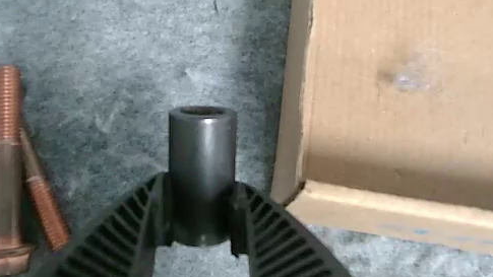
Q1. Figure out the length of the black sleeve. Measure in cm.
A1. about 3.9 centimeters

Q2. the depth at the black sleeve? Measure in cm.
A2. about 12.2 centimeters

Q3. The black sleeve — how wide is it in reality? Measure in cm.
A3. about 1.7 centimeters

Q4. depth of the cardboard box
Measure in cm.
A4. about 20.1 centimeters

